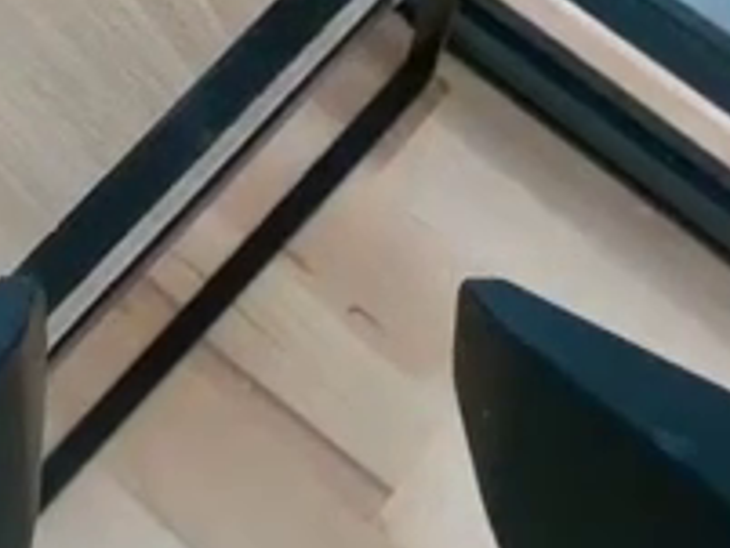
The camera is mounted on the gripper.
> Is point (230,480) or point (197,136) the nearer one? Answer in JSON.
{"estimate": "point (197,136)"}
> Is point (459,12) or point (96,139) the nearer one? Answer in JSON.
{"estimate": "point (96,139)"}
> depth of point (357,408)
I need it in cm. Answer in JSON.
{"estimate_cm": 39.7}
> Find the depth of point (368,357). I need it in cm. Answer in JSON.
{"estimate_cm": 40.0}
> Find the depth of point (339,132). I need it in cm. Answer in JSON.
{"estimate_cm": 41.2}
